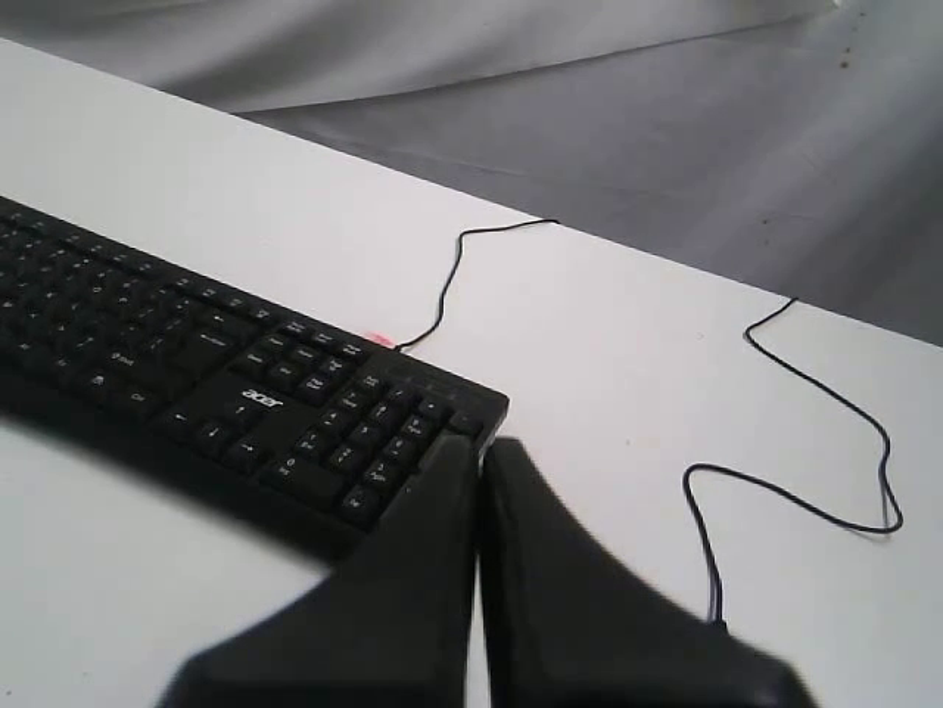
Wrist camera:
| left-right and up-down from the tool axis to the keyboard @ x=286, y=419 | 9 cm left, then 10 cm down |
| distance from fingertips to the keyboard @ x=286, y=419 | 27 cm |
